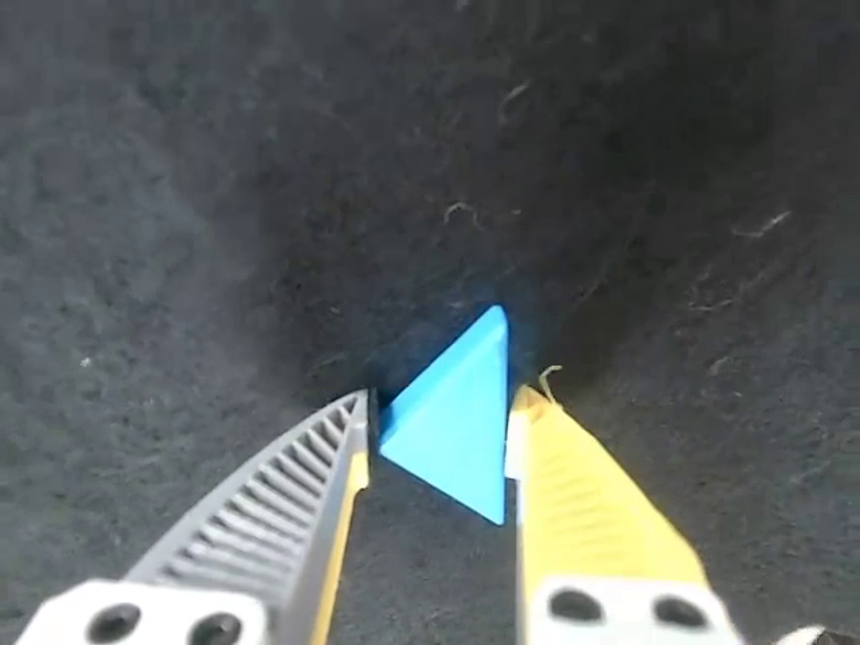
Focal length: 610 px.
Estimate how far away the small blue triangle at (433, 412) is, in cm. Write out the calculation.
Real size ≈ 2.7 cm
Edge pixels: (381, 411), (506, 415)
Apparent size = sqrt((506 - 381)^2 + (415 - 411)^2) = 125 px
Depth = focal length * real size / apparent size = 610 * 2.7 / 125 = 13.2 cm
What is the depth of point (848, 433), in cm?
14.9
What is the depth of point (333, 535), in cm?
9.6
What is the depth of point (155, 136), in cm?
9.6
